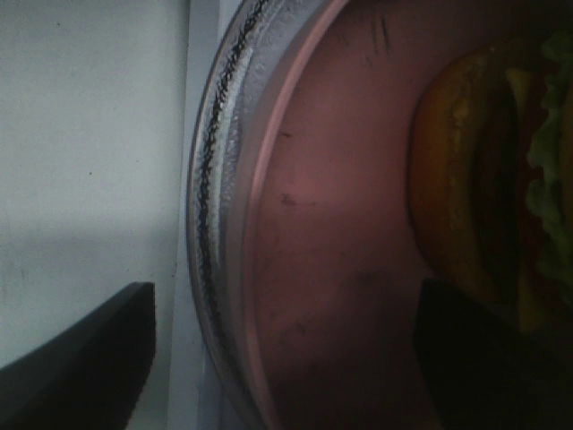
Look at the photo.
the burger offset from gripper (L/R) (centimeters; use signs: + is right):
7.3
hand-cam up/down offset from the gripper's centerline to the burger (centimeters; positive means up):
2.4
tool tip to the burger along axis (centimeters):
5.0
